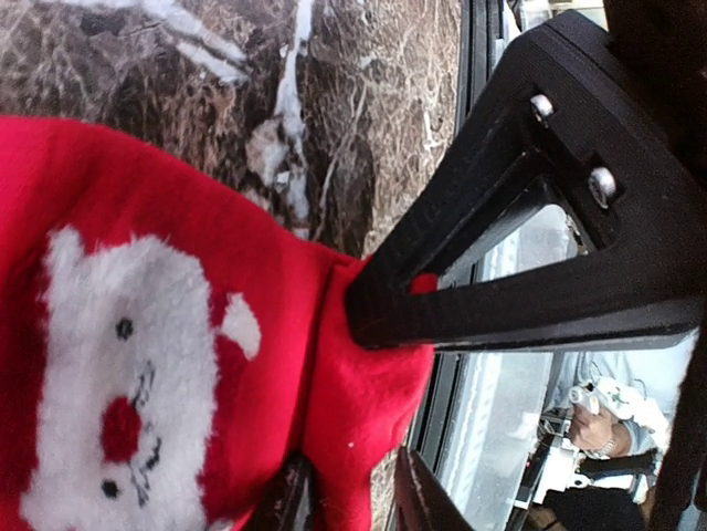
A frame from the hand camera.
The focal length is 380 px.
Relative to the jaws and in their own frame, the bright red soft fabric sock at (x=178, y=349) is 3.2 cm to the left, 4.6 cm up and 1.1 cm back.
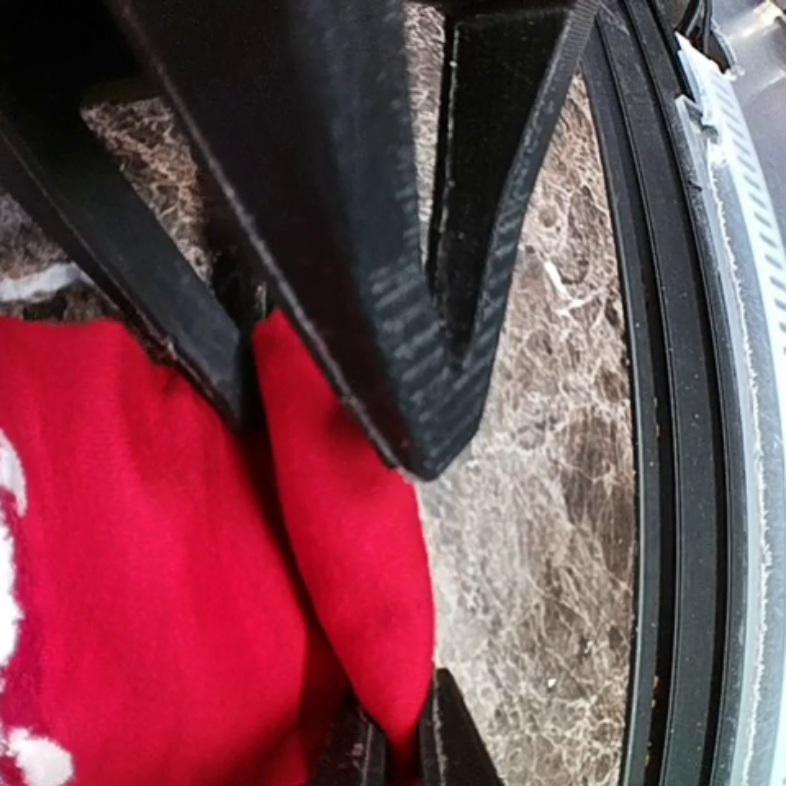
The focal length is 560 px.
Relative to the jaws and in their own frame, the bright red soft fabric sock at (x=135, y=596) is 4.1 cm to the left, 2.5 cm up and 0.5 cm back.
